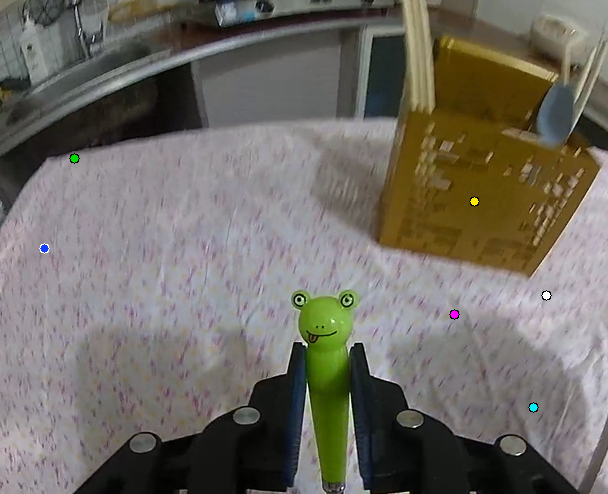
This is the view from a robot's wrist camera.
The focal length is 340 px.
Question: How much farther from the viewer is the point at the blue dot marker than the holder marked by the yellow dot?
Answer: Approximately 5.5 cm.

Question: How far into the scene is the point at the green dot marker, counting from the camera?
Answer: Approximately 38.9 cm.

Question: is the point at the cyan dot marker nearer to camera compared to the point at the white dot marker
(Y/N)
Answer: Y.

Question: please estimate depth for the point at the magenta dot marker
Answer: Approximately 23.5 cm.

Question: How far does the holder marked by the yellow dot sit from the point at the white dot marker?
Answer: Approximately 12.2 cm.

